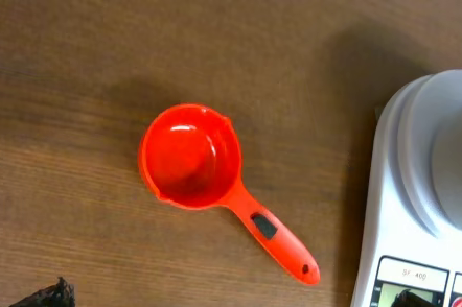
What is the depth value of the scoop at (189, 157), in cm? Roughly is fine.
22 cm, roughly.
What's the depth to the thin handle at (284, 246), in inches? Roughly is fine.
9 in.
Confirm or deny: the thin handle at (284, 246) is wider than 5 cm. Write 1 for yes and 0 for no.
0
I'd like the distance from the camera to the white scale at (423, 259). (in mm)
That's 249 mm.
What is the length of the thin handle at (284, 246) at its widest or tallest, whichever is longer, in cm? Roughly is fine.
I'd put the thin handle at (284, 246) at 8 cm.
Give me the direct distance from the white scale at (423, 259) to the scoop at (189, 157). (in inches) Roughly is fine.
I'd say 7 in.
